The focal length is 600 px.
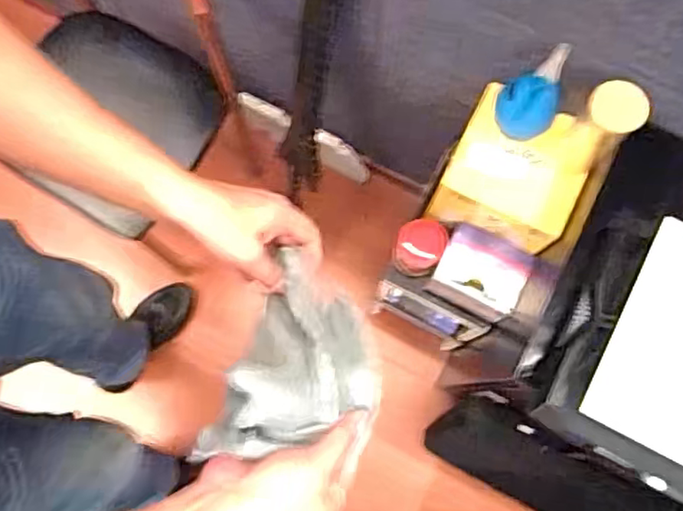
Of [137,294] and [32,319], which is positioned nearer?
[32,319]

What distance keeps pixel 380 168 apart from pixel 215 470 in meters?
1.083

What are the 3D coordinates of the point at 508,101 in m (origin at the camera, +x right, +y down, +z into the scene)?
(0.225, -0.209, 0.815)

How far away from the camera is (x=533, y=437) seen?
104.8 cm

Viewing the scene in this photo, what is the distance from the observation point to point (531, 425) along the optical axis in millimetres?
1022

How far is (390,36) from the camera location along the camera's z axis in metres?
0.933

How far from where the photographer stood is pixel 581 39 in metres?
0.737

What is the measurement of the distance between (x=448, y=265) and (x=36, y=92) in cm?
69.1

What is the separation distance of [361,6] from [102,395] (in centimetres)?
99.7

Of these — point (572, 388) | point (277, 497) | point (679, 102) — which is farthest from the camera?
point (679, 102)

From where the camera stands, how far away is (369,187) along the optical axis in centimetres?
144.6

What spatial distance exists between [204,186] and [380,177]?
3.241 feet

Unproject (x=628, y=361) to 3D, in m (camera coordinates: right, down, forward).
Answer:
(0.321, 0.119, 0.674)

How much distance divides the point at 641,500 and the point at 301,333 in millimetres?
866

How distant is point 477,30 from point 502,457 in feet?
2.609

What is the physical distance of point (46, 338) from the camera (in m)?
0.809

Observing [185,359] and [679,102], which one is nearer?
[679,102]

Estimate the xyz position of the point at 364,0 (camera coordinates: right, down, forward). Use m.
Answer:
(0.034, -0.376, 0.887)

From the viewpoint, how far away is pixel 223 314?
1426 mm

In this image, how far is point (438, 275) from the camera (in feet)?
3.227

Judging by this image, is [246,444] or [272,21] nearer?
[246,444]

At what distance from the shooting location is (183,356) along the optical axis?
1406 millimetres

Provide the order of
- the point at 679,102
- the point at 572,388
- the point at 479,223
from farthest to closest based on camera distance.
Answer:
the point at 479,223 > the point at 679,102 > the point at 572,388
